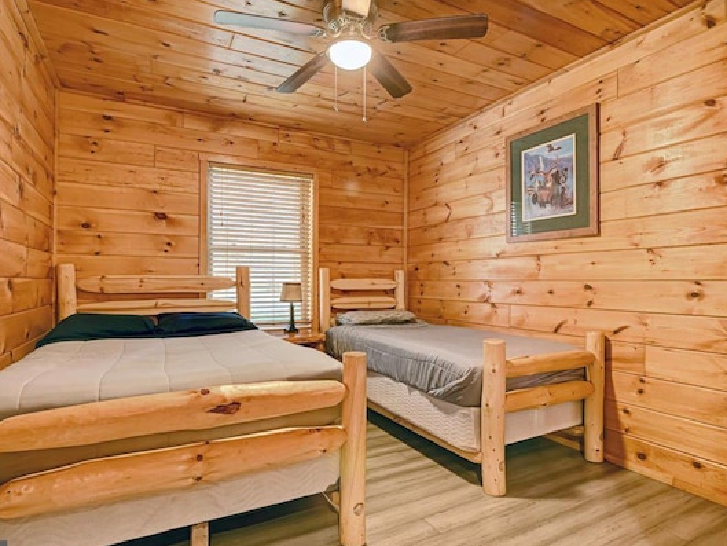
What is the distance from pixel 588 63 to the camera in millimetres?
2683

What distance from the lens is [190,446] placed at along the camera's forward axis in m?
1.36

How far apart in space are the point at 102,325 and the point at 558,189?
123 inches

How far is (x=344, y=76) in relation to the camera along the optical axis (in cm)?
287

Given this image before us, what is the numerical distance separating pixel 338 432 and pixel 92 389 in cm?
89

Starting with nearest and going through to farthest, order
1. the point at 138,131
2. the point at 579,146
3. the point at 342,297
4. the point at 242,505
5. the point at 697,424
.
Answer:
the point at 242,505, the point at 697,424, the point at 579,146, the point at 138,131, the point at 342,297

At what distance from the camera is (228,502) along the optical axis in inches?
57.7

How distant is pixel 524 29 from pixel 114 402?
2.75m

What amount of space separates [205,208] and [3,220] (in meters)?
1.63

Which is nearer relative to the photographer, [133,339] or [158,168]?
[133,339]

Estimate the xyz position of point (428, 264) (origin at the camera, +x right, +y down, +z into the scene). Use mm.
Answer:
(650, -83, 4129)

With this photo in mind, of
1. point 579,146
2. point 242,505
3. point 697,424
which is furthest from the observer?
point 579,146

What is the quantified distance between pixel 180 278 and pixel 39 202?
1.05 metres

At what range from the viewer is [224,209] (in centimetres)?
361

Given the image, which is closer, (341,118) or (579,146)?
(579,146)

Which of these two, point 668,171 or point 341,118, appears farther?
point 341,118

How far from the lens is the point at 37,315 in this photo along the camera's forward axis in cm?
250

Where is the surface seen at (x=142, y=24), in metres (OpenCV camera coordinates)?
(-1.25, -1.40, 2.26)

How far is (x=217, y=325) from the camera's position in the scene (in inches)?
109

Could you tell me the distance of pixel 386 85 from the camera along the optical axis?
2.45 m

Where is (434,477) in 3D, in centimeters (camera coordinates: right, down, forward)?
(39, 113, 223)

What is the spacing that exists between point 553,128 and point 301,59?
1795 millimetres

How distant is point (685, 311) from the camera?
7.12 ft
